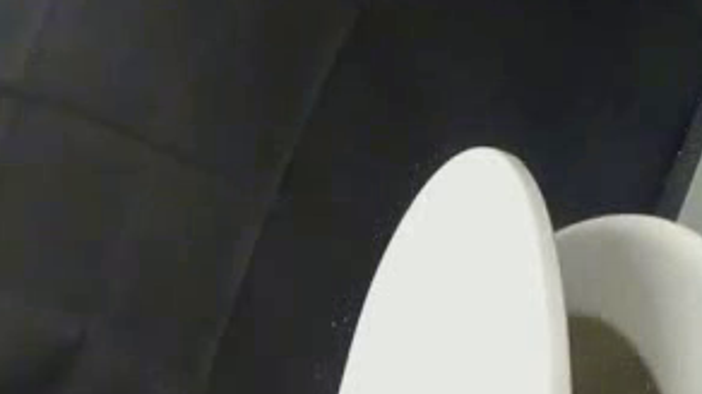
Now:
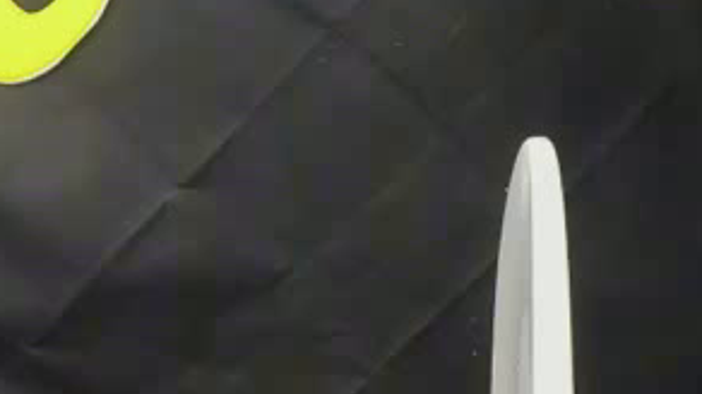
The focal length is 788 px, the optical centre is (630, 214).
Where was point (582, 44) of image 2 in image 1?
[255, 11]
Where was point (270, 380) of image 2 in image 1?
out of view
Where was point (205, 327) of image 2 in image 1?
out of view
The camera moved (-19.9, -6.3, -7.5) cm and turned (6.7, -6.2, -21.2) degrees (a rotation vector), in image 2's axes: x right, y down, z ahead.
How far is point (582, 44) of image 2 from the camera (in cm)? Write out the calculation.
In image 1: (255, 11)
Lens distortion: too large to triangulate
Depth ~ 106.6 cm
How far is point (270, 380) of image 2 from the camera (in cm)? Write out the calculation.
In image 1: out of view, so can't triangulate
Depth ~ 97.3 cm
